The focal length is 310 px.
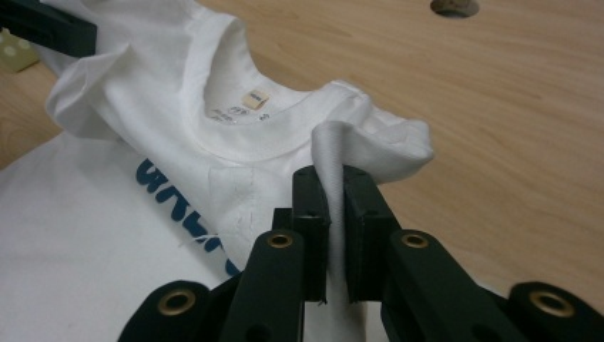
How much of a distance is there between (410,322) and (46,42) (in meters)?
0.225

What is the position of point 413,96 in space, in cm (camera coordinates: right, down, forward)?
(9.4, -6.2, 25.8)

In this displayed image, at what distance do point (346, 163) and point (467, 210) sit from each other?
0.423 feet

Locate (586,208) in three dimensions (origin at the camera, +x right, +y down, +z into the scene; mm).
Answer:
(175, 23, 189)

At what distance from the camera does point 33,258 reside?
0.207m

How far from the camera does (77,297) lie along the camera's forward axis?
0.617 ft

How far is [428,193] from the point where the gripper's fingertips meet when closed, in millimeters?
120

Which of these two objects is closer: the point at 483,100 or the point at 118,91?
the point at 118,91

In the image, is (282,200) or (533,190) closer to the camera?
(282,200)

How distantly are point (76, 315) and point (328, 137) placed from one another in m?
0.191

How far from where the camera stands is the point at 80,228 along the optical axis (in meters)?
0.216

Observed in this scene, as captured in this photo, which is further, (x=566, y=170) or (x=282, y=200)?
(x=566, y=170)

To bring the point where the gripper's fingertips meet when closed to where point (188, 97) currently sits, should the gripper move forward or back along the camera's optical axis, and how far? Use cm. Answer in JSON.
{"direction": "forward", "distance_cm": 6.9}

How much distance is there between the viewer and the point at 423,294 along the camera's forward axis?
54 millimetres

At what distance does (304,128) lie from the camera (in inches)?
5.50

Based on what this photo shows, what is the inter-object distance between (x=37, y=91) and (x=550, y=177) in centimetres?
45.8

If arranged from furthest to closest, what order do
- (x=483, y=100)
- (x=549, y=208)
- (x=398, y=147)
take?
(x=483, y=100)
(x=549, y=208)
(x=398, y=147)

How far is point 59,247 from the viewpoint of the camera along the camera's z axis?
0.687ft

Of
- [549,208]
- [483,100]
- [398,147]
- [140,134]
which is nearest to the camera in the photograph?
[398,147]

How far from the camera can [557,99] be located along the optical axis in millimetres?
241

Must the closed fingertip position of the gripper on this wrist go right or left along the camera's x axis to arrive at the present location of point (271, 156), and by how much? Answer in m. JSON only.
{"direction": "left", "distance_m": 0.022}

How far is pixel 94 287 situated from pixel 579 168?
322 mm

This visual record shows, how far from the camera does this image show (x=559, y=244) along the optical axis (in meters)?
0.178

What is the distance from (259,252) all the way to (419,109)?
0.222 metres

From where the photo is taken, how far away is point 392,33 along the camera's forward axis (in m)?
0.313

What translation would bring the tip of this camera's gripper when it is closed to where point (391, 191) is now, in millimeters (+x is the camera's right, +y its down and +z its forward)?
(52, 8, 97)

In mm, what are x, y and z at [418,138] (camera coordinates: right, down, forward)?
(47, -13, 123)
